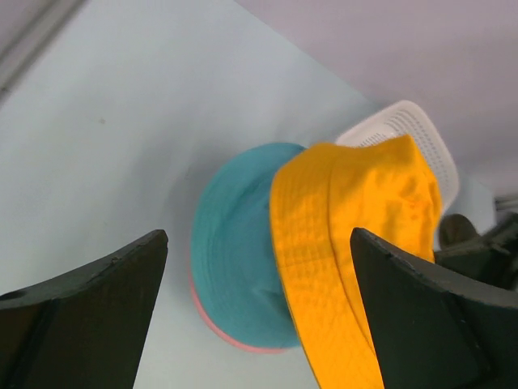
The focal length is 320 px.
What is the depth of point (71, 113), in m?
0.432
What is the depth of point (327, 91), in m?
0.681
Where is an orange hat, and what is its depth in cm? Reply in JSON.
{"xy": [380, 188], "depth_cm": 23.3}
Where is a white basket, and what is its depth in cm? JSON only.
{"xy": [403, 117], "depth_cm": 70.8}
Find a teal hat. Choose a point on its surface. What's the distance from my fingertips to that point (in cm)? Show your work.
Where the fingertips would meet: pixel (256, 228), depth ≈ 14.9 cm
Teal hat: pixel (238, 293), depth ≈ 31.0 cm
Forward = object depth - fingertip depth = 31.0 - 14.9 = 16.1 cm
Right of the fingertips ≈ -1.9 cm
Down from the fingertips ≈ 8.3 cm
Straight-line distance = sqrt(forward^2 + right^2 + down^2) = sqrt(16.1^2 + (-1.9)^2 + 8.3^2) = 18.2 cm
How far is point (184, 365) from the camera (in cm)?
41.4
